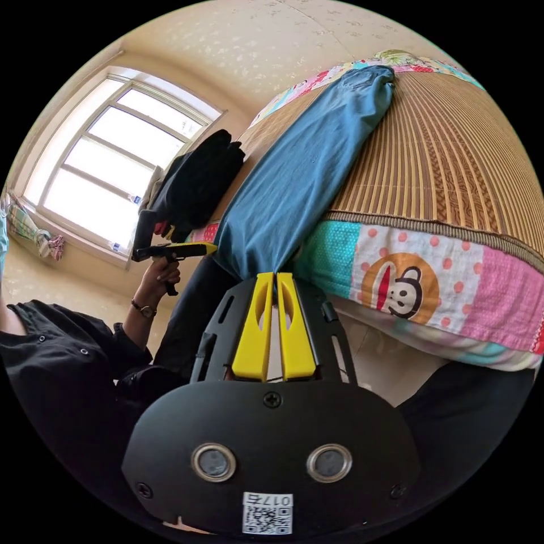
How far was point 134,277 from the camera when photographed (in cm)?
125.4

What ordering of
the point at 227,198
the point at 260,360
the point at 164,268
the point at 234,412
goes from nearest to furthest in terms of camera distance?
the point at 234,412, the point at 260,360, the point at 164,268, the point at 227,198

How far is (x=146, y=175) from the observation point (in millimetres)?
1116

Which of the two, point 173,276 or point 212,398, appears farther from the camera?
point 173,276

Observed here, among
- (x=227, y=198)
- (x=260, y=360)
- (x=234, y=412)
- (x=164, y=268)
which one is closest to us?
(x=234, y=412)

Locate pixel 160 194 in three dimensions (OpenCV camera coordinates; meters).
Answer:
(-0.406, -0.310, 0.451)

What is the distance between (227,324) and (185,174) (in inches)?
20.45

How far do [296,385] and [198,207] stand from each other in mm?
547

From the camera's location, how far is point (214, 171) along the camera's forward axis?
1.458 ft

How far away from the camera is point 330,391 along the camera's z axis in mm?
46

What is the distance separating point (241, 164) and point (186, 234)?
41.5 cm

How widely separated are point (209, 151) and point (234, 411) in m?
0.638

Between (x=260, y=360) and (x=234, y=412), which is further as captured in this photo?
(x=260, y=360)

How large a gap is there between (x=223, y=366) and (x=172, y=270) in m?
0.319

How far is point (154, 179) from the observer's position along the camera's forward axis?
52.7cm

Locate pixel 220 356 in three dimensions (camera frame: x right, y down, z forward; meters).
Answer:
(-0.022, 0.034, 0.064)

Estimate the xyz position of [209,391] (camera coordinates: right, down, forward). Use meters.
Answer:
(-0.022, 0.040, 0.046)

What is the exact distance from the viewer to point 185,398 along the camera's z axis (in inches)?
1.65

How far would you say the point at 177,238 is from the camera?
73.4 centimetres

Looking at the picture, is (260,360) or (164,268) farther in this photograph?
(164,268)

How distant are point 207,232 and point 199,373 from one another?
0.474 metres

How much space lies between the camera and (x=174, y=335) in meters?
0.353

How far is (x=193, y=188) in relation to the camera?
41.2cm
